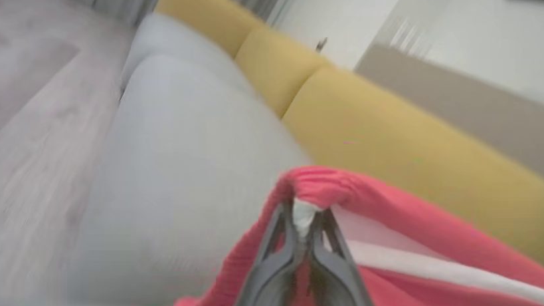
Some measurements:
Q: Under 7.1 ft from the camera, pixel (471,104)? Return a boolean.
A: true
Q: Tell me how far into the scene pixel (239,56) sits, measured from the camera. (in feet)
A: Looks like 8 ft.
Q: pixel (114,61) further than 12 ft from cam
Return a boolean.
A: false
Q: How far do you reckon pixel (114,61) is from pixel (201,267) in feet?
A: Approximately 6 ft.
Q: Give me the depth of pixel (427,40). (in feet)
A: I'd estimate 6 ft.
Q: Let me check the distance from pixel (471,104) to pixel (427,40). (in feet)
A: Best guess: 3 ft.
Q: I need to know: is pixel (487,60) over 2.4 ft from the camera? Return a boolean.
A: true
